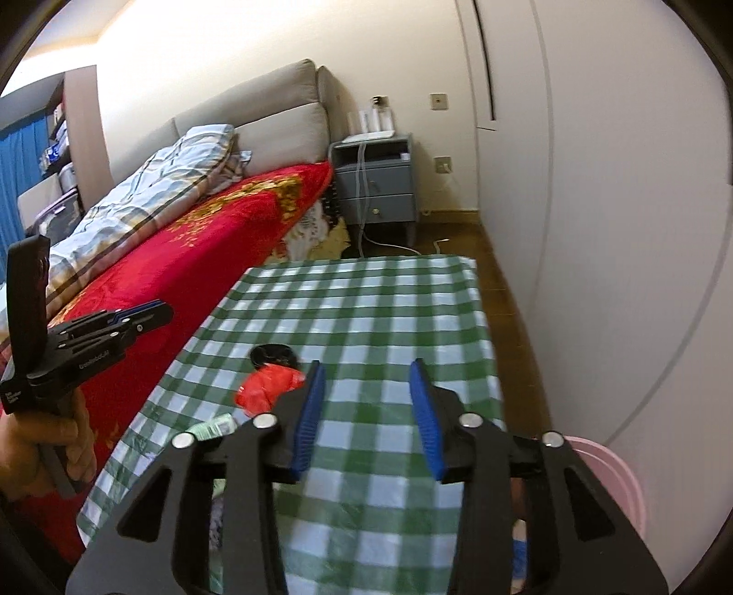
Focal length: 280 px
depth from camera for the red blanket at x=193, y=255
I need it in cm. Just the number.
47.8

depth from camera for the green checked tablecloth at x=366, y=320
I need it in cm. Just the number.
41.1

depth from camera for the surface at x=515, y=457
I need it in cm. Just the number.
6.5

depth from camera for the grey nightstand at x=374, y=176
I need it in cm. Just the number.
107.0

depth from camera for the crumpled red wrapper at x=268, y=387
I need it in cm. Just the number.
28.9

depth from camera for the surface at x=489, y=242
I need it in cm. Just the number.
117.1

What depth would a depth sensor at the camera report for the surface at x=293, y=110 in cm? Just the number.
101.9

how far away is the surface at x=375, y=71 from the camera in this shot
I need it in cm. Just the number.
105.2

